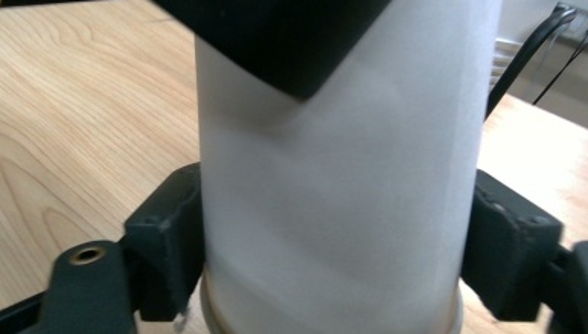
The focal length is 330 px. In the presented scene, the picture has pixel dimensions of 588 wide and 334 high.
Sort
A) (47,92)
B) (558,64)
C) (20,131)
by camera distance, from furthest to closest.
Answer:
(558,64) → (47,92) → (20,131)

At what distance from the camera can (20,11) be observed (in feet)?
1.043

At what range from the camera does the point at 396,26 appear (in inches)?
1.71

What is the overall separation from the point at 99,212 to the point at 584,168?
16.22 inches

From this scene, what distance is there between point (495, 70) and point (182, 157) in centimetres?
18.9

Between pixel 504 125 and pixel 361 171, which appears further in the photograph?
pixel 504 125

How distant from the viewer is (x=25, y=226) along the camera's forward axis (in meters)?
0.159

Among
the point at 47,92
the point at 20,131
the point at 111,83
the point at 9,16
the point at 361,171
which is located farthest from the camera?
the point at 9,16

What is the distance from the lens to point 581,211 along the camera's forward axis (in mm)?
263

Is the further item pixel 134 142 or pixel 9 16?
pixel 9 16

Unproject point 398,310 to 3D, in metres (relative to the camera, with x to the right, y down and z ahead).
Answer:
(0.020, 0.027, 0.062)

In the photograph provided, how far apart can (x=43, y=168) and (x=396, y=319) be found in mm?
203

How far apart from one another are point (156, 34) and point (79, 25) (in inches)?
2.72

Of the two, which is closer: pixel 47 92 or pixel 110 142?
pixel 110 142

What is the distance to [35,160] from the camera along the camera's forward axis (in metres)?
0.188

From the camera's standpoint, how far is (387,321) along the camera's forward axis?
6.3 centimetres

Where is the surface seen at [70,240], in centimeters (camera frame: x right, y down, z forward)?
(-10.6, 3.5, 15.8)

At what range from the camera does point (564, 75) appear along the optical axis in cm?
120.1

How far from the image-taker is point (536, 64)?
122.6cm

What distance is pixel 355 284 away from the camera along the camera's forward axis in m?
0.058

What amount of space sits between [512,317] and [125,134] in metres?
0.224

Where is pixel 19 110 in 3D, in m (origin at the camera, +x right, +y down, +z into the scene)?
(-0.178, -0.037, 0.215)
